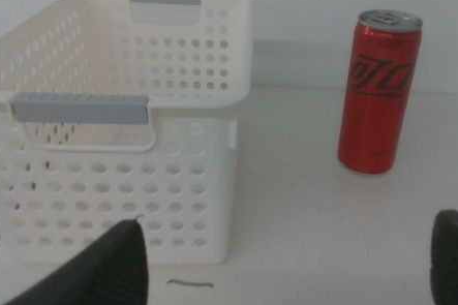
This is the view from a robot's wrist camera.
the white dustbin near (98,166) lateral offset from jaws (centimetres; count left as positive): +11.3
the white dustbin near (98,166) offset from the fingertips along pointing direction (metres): 0.165
